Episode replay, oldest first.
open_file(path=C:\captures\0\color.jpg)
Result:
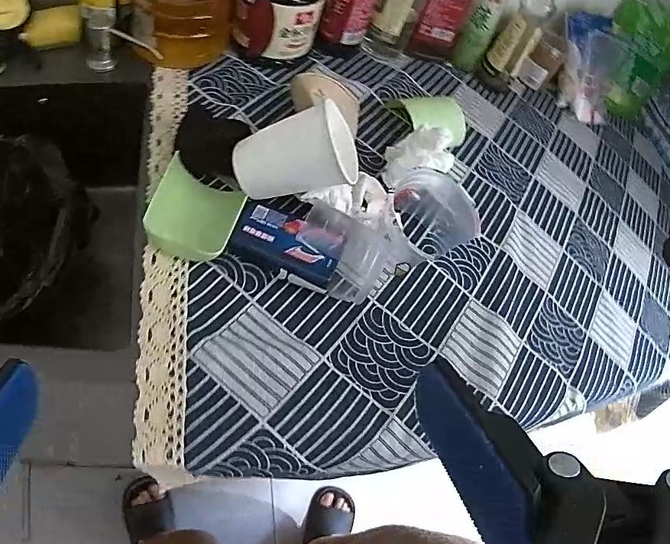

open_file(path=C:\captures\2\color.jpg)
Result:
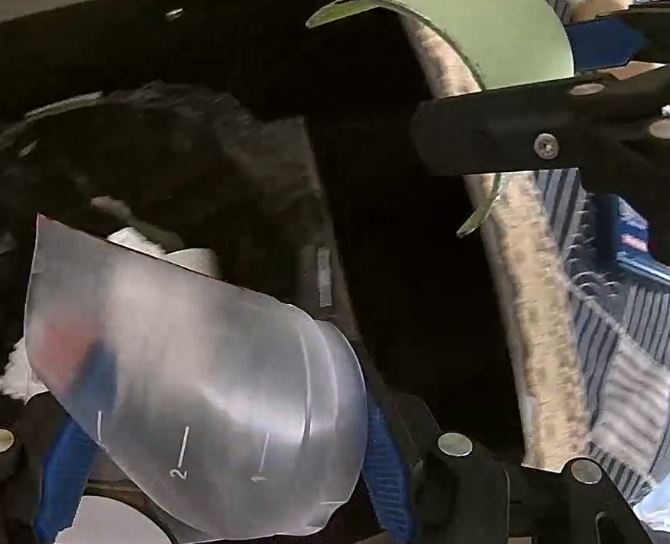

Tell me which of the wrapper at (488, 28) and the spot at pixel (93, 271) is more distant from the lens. the wrapper at (488, 28)
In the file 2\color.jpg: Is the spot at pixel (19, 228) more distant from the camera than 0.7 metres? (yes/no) no
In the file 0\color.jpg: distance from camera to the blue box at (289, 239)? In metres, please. around 0.391 metres
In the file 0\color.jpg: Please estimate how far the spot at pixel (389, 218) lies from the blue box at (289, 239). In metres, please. around 0.106 metres
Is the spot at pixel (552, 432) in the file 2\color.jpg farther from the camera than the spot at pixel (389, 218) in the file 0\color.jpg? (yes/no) no
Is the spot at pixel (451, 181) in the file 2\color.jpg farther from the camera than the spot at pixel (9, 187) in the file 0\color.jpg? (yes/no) no
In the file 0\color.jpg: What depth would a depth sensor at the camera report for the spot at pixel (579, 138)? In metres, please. around 0.650 metres
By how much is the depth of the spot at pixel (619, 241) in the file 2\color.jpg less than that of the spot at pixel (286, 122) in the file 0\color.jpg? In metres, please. 0.108 metres
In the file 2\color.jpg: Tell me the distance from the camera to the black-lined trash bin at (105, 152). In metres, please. around 0.280 metres
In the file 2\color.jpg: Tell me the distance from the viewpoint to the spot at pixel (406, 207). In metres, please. around 0.305 metres
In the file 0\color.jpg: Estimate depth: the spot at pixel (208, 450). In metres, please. around 0.317 metres
